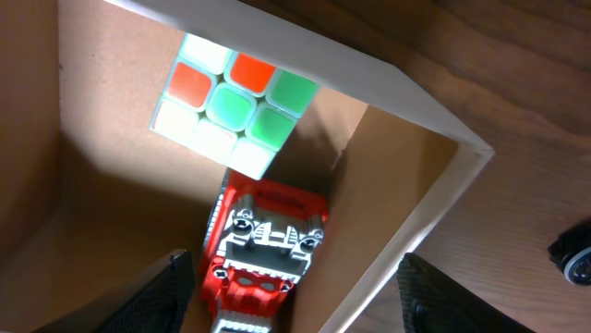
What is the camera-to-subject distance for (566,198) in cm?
23.3

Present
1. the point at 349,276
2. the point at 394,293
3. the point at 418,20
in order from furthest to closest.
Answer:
1. the point at 394,293
2. the point at 418,20
3. the point at 349,276

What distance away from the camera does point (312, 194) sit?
0.623ft

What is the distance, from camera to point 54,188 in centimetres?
20.5

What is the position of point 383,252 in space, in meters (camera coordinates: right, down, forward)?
(0.037, 0.035, 0.122)

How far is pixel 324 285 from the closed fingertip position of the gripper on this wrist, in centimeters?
7.8

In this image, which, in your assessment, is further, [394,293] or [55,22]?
[394,293]

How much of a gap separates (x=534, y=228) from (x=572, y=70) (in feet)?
0.44

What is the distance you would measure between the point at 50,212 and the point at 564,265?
15.86 inches

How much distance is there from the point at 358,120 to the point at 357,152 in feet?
0.08

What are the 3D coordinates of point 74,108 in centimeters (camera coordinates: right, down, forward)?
(-13.6, -3.5, 18.4)

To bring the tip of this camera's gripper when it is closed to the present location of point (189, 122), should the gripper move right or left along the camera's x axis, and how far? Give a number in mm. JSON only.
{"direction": "left", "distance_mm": 45}

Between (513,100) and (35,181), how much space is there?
11.99 inches

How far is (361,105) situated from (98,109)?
0.16 meters

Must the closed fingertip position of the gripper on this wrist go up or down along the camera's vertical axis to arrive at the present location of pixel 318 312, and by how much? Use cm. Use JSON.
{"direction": "down", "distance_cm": 4.4}

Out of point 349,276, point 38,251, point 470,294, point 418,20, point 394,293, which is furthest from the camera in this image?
point 394,293

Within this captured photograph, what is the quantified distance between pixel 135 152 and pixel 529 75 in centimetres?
25.6

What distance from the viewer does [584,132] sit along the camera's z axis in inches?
7.99

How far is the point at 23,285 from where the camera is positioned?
174 millimetres

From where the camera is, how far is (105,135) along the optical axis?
194mm

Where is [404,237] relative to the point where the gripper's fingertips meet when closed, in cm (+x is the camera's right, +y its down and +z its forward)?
(4.3, -0.7, 2.0)

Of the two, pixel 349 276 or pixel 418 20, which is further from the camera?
pixel 418 20

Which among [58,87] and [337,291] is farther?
[58,87]

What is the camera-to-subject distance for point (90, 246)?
0.692 feet

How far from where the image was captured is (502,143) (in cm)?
20.6

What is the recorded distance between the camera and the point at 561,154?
0.694ft

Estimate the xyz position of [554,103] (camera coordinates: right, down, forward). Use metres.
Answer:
(0.169, -0.040, 0.191)
